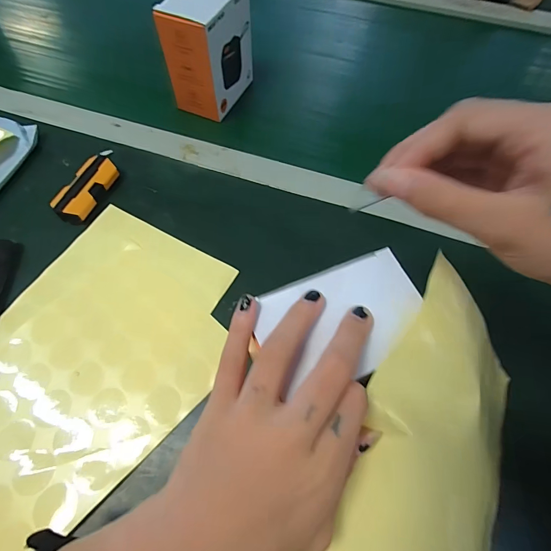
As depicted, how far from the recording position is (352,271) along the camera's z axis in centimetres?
19.9

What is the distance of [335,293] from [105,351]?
8.44 inches

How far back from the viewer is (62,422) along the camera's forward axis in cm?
25.9

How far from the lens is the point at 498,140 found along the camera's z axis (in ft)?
0.480

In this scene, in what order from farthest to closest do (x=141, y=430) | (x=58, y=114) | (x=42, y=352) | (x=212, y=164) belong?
(x=58, y=114) → (x=212, y=164) → (x=42, y=352) → (x=141, y=430)

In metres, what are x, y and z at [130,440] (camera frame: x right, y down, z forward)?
(-0.113, 0.129, 0.253)

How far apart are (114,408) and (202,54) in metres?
0.361

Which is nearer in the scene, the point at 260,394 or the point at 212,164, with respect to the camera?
the point at 260,394

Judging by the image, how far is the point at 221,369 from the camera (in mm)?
168

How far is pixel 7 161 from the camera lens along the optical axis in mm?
375

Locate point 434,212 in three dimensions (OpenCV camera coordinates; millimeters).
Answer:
(75, -30, 160)

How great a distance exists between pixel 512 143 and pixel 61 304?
35.4cm

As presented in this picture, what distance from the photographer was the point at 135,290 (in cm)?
31.3

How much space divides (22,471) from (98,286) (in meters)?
0.158

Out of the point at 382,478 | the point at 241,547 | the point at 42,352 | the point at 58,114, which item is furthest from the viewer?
the point at 58,114

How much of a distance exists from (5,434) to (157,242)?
0.660 ft

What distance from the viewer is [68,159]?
39.2 centimetres

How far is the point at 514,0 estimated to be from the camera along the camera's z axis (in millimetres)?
552

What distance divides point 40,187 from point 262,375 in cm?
37.4

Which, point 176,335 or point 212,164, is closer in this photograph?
point 176,335

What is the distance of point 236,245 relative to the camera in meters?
0.340

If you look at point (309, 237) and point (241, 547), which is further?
point (309, 237)

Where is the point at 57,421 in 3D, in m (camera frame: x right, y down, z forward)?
(-0.175, 0.117, 0.260)
